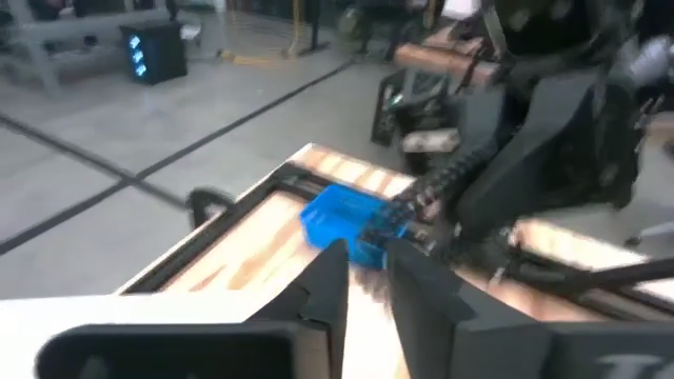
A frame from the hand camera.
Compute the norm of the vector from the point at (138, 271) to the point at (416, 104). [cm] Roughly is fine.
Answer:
172 cm.
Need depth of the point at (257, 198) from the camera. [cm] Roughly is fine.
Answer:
63 cm.
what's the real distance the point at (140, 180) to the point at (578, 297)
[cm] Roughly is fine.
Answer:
229 cm.
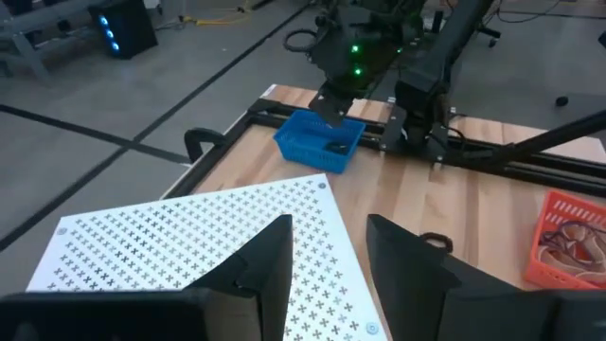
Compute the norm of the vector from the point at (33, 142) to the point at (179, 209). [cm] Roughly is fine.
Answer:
271 cm.
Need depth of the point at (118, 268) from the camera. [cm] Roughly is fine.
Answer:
30 cm.
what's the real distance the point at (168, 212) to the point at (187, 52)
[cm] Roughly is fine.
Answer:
355 cm.
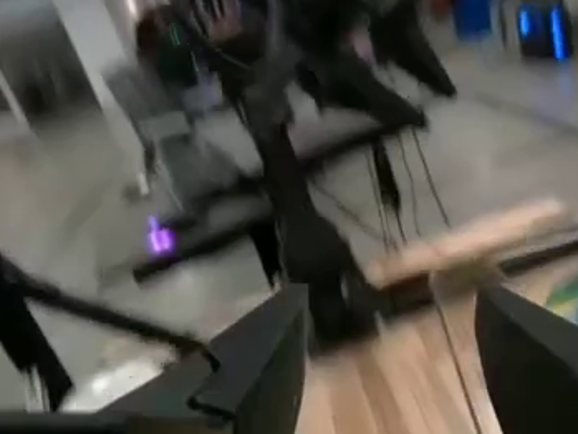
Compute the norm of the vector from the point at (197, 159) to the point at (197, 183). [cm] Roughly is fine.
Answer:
21 cm.
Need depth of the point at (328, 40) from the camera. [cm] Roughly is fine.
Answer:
35 cm.
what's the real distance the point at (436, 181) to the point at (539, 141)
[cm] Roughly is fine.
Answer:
75 cm.
